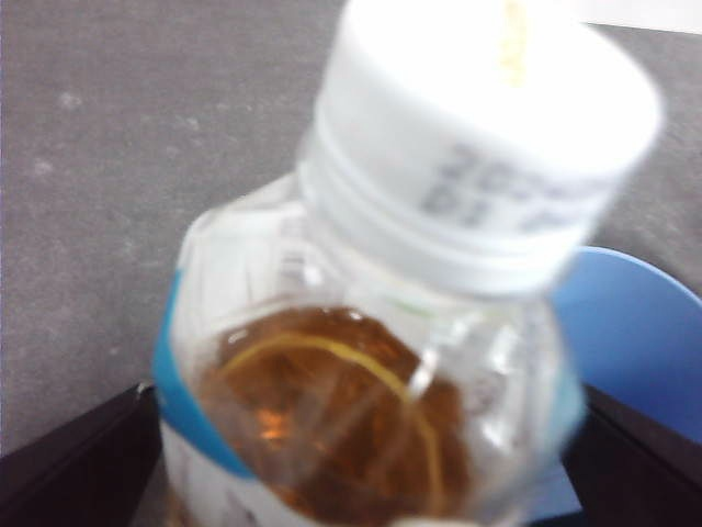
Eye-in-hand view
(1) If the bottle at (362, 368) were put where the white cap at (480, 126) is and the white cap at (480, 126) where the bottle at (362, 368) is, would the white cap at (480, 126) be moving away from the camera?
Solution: No
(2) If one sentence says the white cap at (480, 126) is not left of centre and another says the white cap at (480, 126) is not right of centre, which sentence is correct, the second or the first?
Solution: The first
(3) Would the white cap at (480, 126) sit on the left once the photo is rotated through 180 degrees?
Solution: Yes
